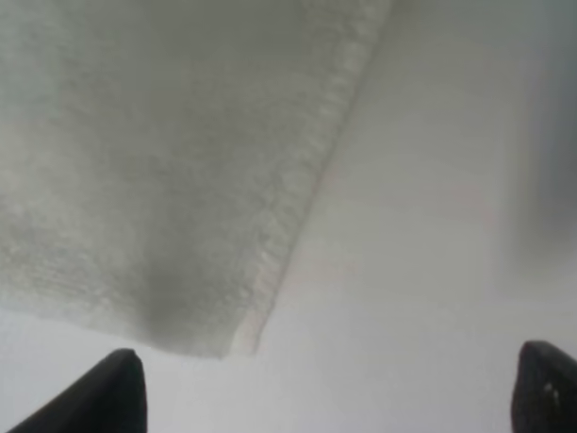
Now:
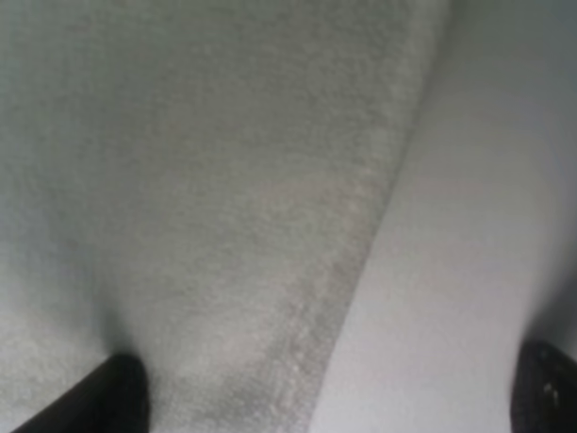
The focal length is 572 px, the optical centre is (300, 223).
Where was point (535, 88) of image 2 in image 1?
[481, 22]
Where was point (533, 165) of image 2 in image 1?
[473, 89]
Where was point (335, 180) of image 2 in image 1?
[311, 83]
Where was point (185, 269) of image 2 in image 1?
[172, 150]
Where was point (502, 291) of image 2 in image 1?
[436, 199]
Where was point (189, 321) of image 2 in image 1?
[169, 200]
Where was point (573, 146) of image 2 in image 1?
[506, 77]
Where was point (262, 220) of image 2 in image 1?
[245, 112]
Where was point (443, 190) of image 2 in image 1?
[399, 102]
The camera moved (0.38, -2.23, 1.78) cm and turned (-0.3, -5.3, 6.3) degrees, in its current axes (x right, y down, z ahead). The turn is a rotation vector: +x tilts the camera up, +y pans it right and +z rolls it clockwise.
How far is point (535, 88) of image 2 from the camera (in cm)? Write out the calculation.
Match in image 1: (481, 22)
Lens distortion: small
Without the rotation = (481, 22) rotated by (0.3, 5.3, -6.3) degrees = (517, -10)
Parallax in y = -10 - 88 = -98 px
Pixels from centre = -10 - 223 = -233 px
Depth = (focal length × move down - pixels from centre × move ahead) / parallax = (572 × (-2.23) - (-233) × 1.78) / (-98) = (-1275.56 - (-414.74)) / (-98) = -860.82 / (-98) = 8.8 cm
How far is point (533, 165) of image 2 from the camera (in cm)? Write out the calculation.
Match in image 1: (473, 89)
Lens distortion: small
Without the rotation = (473, 89) rotated by (0.3, 5.3, -6.3) degrees = (516, 60)
Parallax in y = 60 - 165 = -105 px
Pixels from centre = 60 - 223 = -163 px
Depth = (focal length × move down - pixels from centre × move ahead) / parallax = (572 × (-2.23) - (-163) × 1.78) / (-105) = (-1275.56 - (-290.14)) / (-105) = -985.42 / (-105) = 9.4 cm
